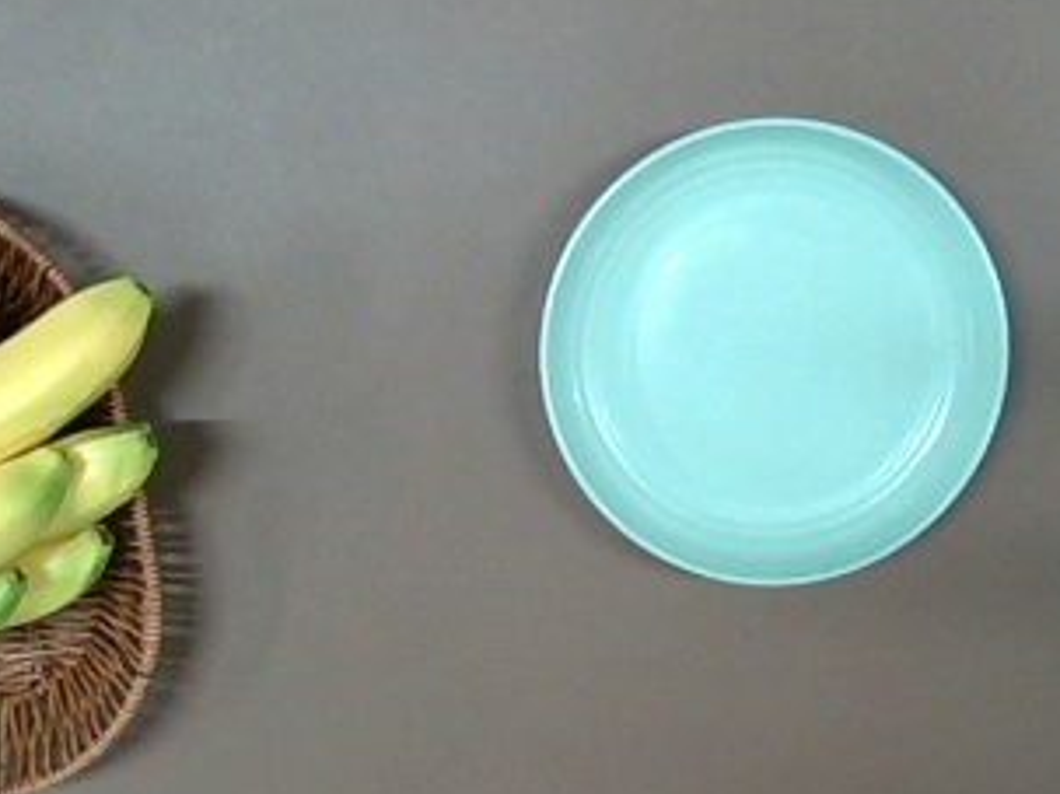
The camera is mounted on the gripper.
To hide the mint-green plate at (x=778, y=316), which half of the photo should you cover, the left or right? right
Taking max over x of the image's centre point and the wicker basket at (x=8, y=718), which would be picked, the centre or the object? the centre
